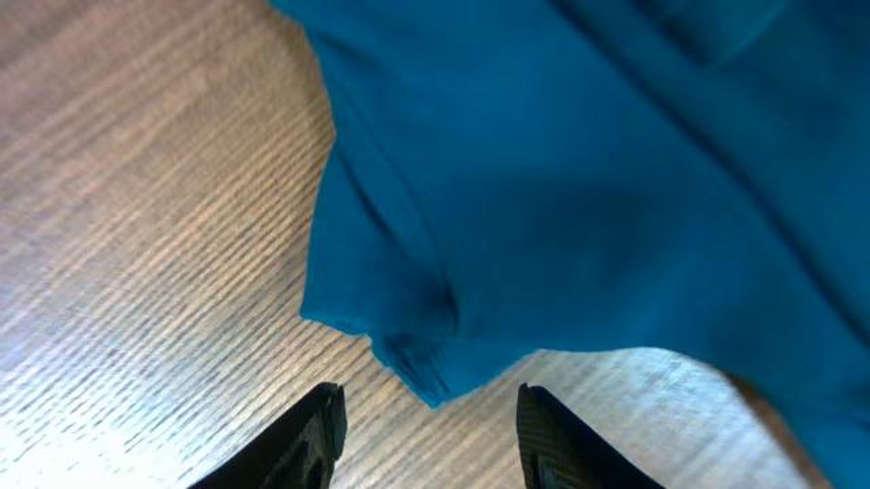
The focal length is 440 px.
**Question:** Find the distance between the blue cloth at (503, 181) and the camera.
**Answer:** 13.6 centimetres

